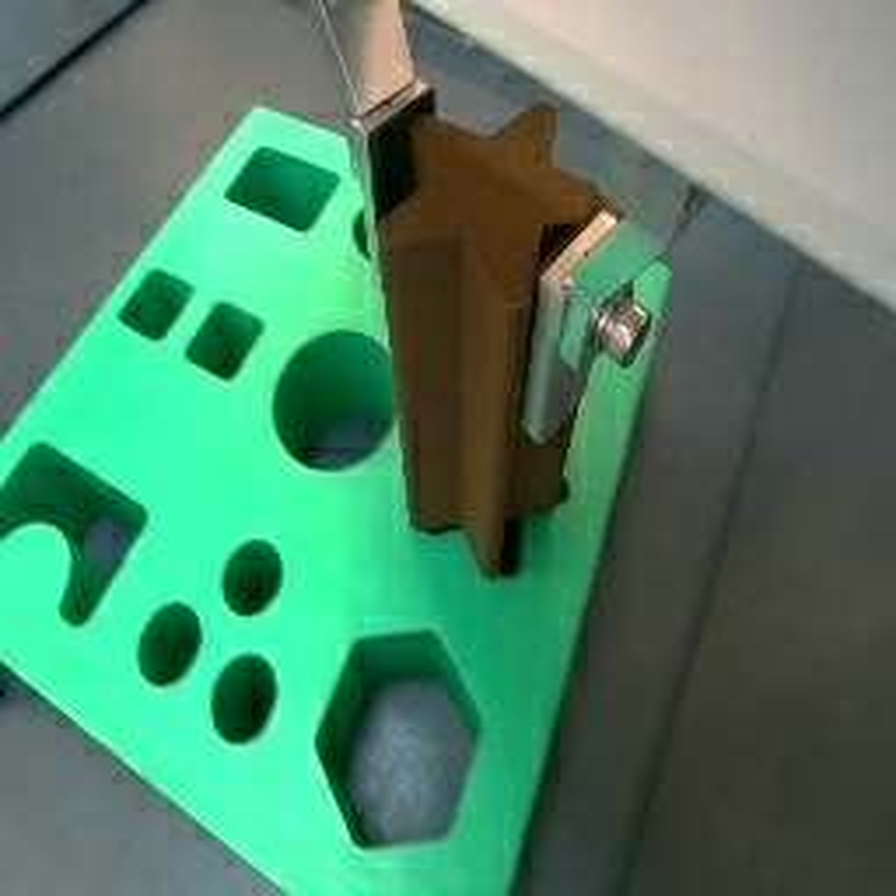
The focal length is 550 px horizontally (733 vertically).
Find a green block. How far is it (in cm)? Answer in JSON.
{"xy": [201, 572], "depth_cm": 19.7}
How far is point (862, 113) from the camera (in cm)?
5.6
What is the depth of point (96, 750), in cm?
22.6
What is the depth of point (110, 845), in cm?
21.2
